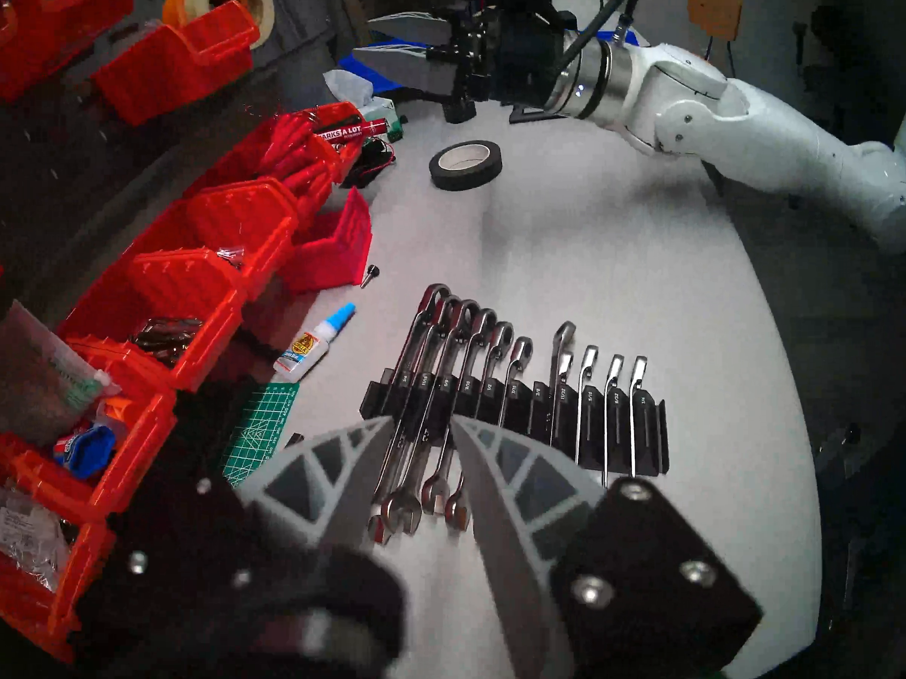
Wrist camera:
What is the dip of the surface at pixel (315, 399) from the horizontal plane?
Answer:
0 degrees
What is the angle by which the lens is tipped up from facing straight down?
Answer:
39 degrees
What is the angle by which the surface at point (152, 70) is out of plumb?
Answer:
8 degrees
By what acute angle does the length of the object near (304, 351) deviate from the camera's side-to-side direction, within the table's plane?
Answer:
56 degrees
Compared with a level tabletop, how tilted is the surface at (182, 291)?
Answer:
84 degrees
